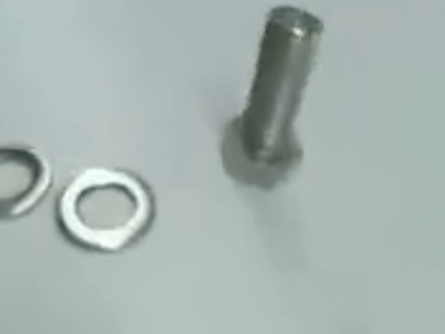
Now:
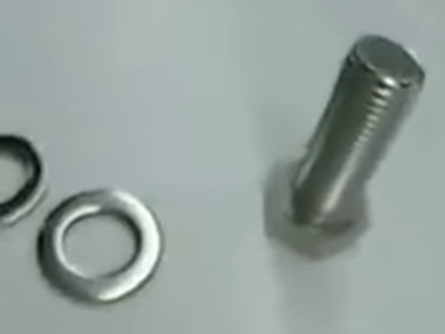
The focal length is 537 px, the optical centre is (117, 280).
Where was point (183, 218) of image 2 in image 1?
[161, 177]
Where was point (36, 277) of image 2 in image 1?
[62, 242]
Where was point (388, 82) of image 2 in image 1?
[298, 33]
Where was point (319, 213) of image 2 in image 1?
[265, 150]
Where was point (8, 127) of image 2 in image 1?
[3, 140]
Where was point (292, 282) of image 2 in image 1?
[257, 207]
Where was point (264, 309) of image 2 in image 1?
[243, 228]
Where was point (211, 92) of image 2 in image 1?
[156, 83]
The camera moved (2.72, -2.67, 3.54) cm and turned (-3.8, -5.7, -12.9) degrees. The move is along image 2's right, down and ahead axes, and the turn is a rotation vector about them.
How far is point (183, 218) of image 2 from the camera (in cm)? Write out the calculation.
Same point in image 1: (161, 177)
Lens distortion: small
With the camera's turn undone = (161, 177) rotated by (3.8, 5.7, 12.9) degrees = (243, 157)
Parallax in y = 157 - 218 = -61 px
Pixels from centre = 157 - 280 = -123 px
Depth = (focal length * move down - pixels from centre * move ahead) / parallax = (537 * (-2.67) - (-123) * 3.54) / (-61) = (-1433.79 - (-435.42)) / (-61) = -998.37 / (-61) = 16.4 cm
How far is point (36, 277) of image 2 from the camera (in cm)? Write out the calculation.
Same point in image 1: (62, 242)
Lens distortion: small
With the camera's turn undone = (62, 242) rotated by (3.8, 5.7, 12.9) degrees = (129, 201)
Parallax in x = 129 - 36 = 93 px
Pixels from centre = 129 - 117 = 12 px
Depth = (focal length * move right - pixels from centre * move ahead) / parallax = (537 * 2.72 - 12 * 3.54) / 93 = (1460.64 - 42.48) / 93 = 1418.16 / 93 = 15.2 cm
